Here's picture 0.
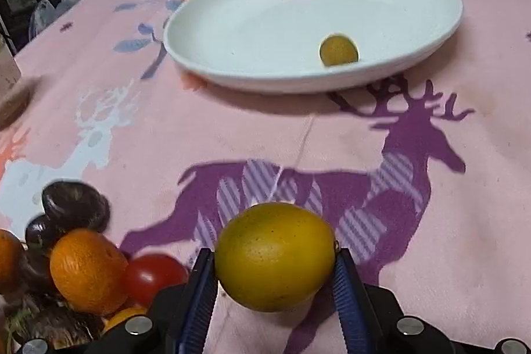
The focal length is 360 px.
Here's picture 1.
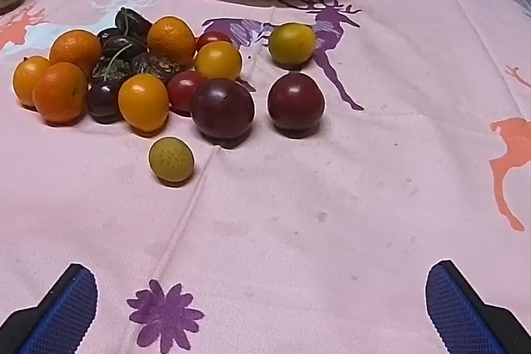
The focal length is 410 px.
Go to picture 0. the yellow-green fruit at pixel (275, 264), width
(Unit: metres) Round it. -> 0.04
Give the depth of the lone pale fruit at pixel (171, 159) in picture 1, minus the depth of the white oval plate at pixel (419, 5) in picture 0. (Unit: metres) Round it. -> -0.05
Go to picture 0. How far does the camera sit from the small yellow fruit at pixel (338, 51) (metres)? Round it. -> 0.23
